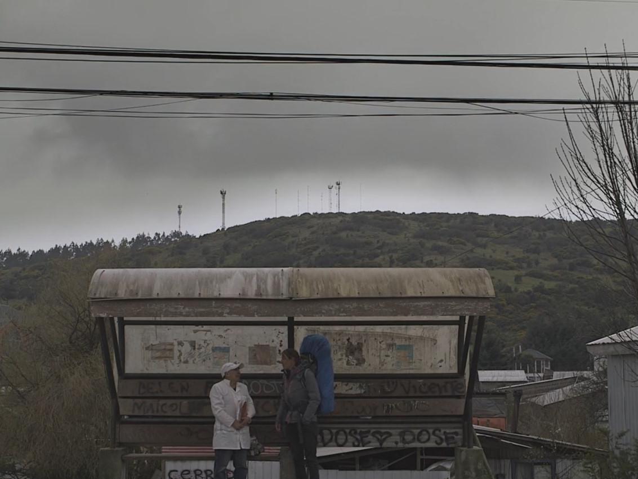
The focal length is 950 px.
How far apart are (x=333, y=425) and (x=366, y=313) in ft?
5.85

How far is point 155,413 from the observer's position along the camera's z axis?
474 inches

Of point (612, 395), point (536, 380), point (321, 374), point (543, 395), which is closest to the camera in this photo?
point (321, 374)

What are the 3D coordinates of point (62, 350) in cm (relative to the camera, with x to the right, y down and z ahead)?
(-865, 375, 3186)

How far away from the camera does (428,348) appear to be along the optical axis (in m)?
12.6

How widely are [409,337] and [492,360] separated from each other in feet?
189

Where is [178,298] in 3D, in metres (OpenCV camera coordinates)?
(-1.65, 0.70, 11.09)

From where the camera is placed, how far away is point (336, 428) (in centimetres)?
1199

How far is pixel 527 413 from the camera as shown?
50.7 metres

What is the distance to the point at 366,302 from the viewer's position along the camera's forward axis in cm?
1112

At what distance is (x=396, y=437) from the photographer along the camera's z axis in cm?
1199

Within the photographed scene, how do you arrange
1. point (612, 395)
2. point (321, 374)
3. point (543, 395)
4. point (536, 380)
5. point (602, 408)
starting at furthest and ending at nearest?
point (536, 380) > point (543, 395) > point (602, 408) > point (612, 395) > point (321, 374)

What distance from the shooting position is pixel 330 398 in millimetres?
11016

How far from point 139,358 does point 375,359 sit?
3.12 m

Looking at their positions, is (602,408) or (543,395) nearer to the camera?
(602,408)

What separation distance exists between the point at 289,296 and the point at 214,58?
353cm

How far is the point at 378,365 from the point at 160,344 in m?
2.90

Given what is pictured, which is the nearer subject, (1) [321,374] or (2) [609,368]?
(1) [321,374]

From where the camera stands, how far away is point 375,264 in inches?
2677

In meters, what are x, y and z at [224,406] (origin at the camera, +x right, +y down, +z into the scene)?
(-1.09, 1.93, 10.93)

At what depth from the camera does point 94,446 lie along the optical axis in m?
29.1

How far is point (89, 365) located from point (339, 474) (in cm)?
954

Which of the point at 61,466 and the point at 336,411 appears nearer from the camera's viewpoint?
the point at 336,411
